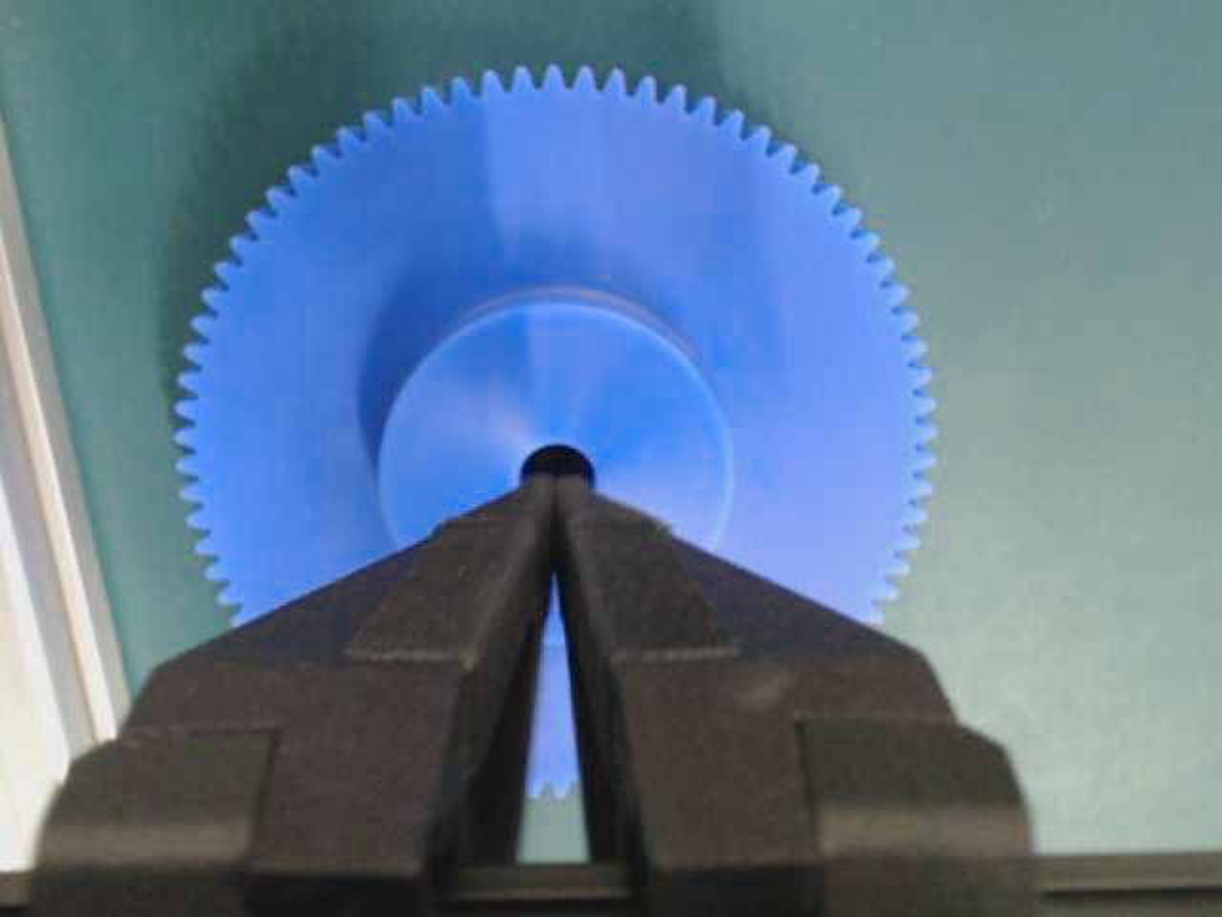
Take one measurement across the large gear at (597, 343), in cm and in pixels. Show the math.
Real size ~ 12.3 cm
Edges: (188, 343), (921, 343)
Apparent size = 921 - 188 = 733 px
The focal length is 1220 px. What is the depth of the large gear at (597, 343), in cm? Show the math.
Distance = focal length * real size / apparent size = 1220 * 12.3 / 733 = 20.5 cm
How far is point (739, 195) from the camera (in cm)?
19.6
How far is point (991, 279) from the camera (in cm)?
21.4
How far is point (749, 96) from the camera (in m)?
0.20
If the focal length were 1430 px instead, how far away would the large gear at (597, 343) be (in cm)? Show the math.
Distance = focal length * real size / apparent size = 1430 * 12.3 / 733 = 24.0 cm
